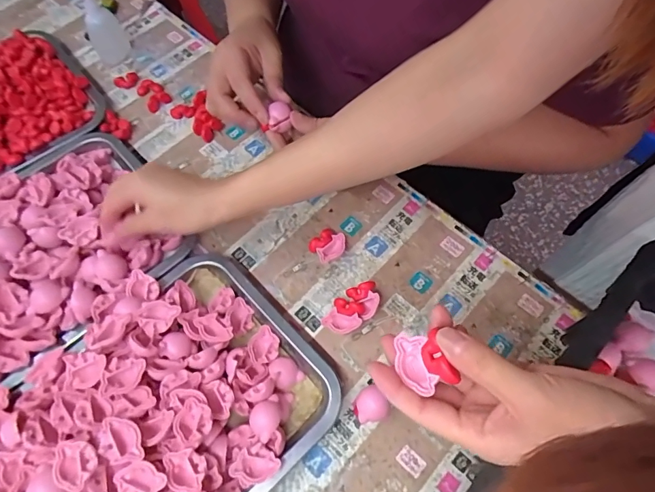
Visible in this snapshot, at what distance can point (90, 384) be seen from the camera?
0.345m

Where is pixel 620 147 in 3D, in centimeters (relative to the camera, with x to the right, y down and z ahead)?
(29.9, -10.0, 43.6)

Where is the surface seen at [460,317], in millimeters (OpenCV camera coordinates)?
(131, 70, 420)

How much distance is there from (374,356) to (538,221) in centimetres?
112.1

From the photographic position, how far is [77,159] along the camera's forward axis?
1.542 ft

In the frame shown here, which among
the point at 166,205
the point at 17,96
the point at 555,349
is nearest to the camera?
the point at 166,205

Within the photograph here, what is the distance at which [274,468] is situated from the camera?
13.35 inches

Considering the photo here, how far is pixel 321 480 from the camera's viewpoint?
360mm

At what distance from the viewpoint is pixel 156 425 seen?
336 mm

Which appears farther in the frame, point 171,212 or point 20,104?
point 20,104

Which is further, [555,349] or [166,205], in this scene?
[555,349]

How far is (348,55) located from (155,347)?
1.372ft

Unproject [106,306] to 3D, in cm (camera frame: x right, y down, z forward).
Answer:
(-20.3, 5.6, 39.2)

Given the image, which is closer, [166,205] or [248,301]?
[166,205]

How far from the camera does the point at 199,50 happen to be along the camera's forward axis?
0.592 metres

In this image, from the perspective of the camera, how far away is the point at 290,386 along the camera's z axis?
386 mm

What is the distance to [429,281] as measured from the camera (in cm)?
43.8

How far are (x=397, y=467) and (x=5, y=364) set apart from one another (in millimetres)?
358

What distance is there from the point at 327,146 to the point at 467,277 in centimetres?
21.9

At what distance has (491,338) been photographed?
1.347 ft

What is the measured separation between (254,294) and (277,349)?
0.058 m

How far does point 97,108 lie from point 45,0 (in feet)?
0.888

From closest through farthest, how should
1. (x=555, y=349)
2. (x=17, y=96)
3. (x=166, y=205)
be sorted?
1. (x=166, y=205)
2. (x=555, y=349)
3. (x=17, y=96)
